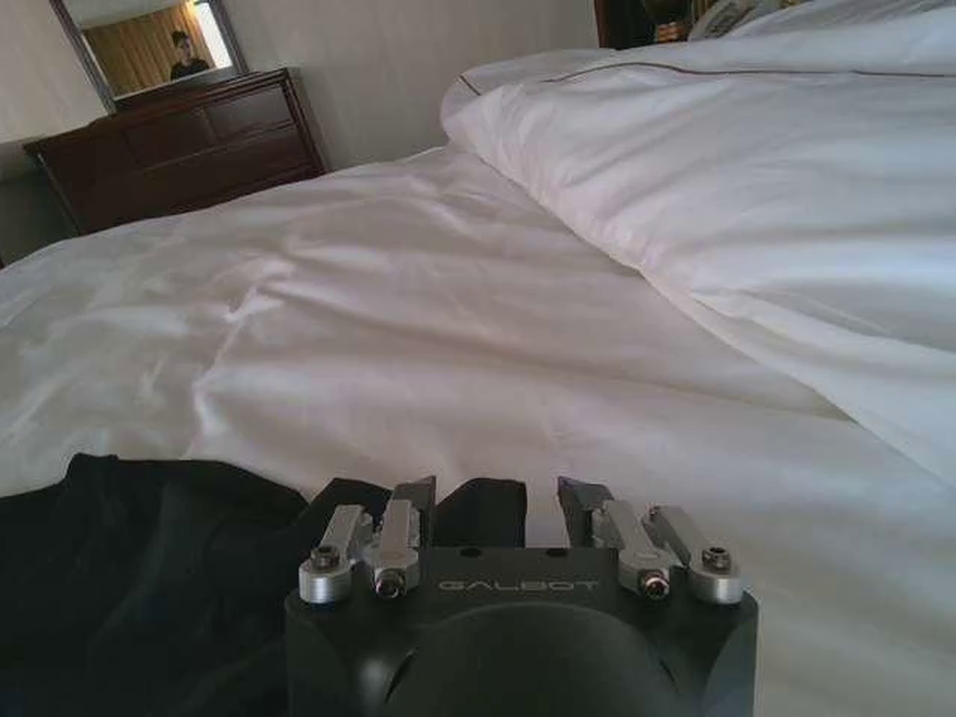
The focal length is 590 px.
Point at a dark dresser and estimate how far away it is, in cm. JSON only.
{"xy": [200, 148], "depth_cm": 257.2}
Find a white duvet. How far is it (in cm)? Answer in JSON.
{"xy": [396, 321], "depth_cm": 49.0}
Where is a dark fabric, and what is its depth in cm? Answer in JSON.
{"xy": [147, 571], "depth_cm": 30.0}
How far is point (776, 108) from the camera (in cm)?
34.6
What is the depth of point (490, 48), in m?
3.017
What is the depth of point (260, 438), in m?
0.392
